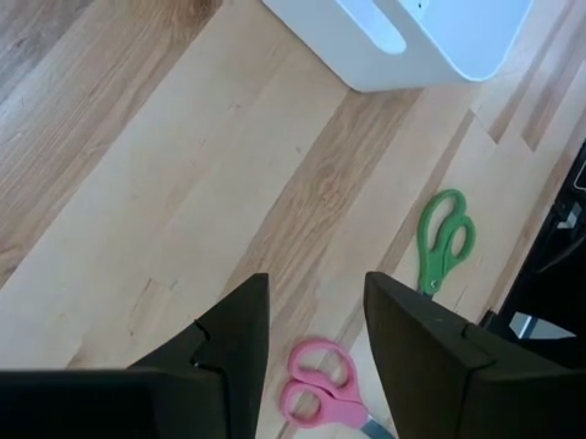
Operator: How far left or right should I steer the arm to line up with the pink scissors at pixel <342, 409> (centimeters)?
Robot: right by 3
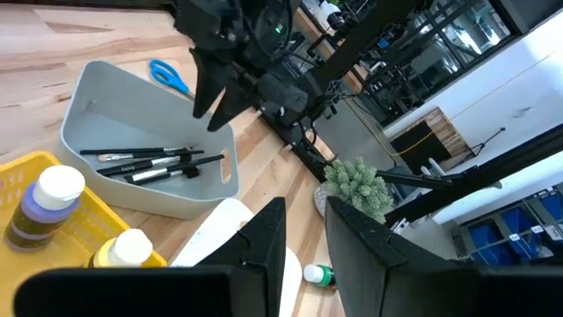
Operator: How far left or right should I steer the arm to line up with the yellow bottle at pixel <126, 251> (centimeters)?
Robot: left by 13
